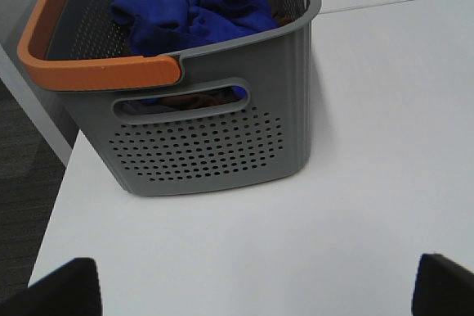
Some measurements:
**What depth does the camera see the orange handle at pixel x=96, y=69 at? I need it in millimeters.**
317 mm.

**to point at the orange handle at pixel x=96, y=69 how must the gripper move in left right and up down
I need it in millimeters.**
122 mm left and 40 mm up.

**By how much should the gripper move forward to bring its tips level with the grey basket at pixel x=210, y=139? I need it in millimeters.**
280 mm.

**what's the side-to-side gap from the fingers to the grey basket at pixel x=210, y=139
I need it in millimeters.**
41 mm left.

